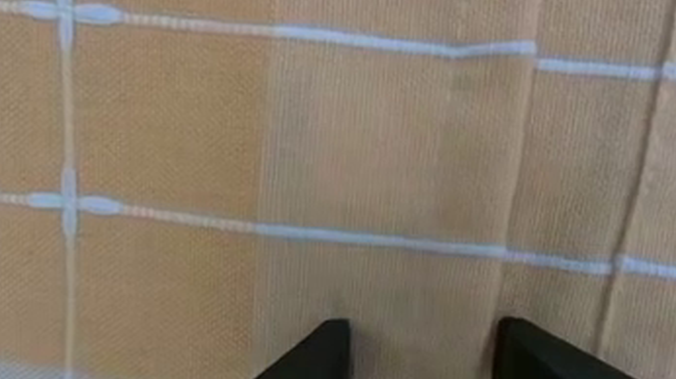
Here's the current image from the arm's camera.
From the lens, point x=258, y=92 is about 10.6 cm away.
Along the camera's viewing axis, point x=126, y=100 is 10.8 cm out.
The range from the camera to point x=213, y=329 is 11.2 cm.
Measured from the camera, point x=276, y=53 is 10.5 cm away.
